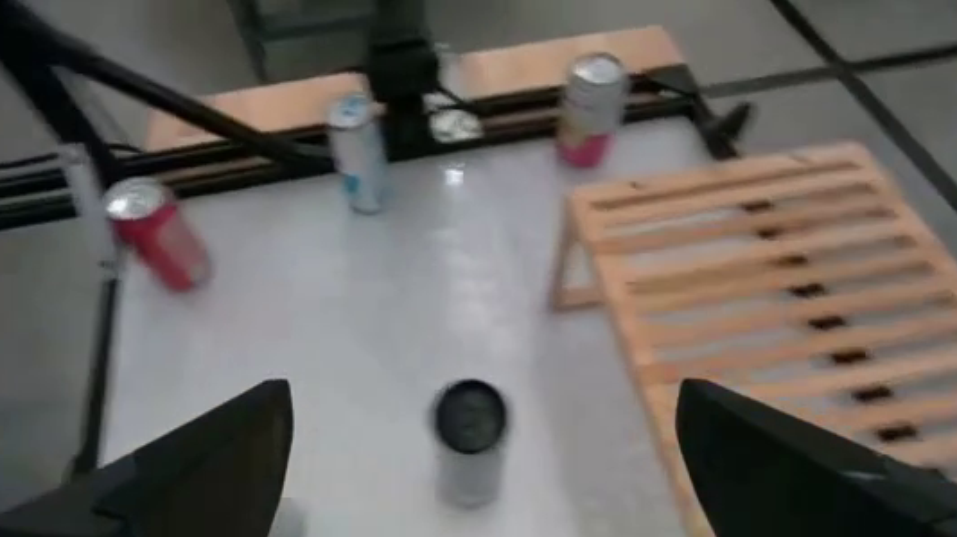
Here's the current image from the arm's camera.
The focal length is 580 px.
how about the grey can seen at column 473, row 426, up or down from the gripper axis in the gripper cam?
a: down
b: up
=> a
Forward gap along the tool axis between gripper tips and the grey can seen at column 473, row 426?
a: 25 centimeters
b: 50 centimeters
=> a
